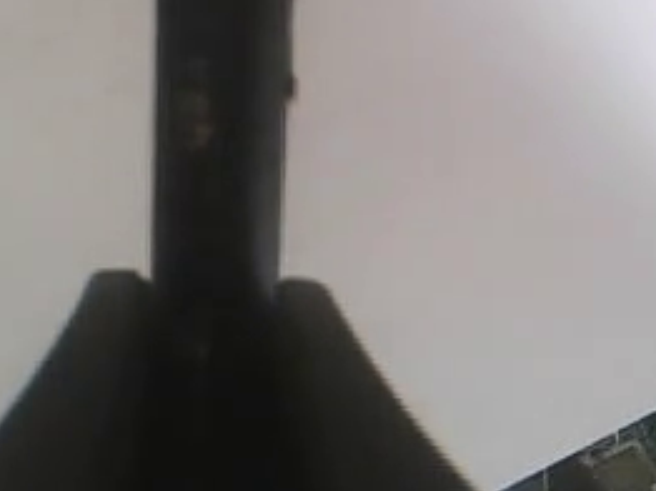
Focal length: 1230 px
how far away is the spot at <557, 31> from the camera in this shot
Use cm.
Approx. 25.4 centimeters
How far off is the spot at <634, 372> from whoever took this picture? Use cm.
Approx. 39.8 centimeters
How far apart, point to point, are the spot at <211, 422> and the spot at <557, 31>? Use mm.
Approx. 172 millimeters
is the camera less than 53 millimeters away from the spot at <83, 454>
No
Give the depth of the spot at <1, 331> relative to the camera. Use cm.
Approx. 23.9 centimeters
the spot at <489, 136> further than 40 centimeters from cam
No
